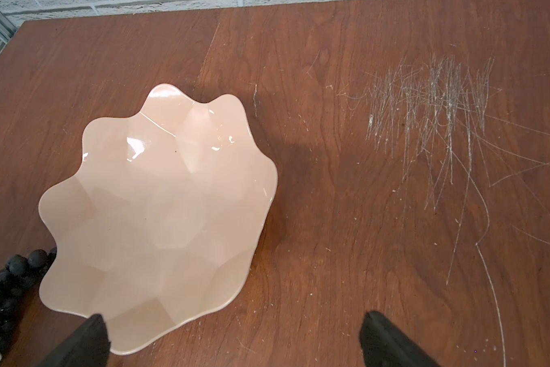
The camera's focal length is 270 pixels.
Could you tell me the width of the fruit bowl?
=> roughly 9.4in
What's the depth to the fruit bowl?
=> roughly 12.8in
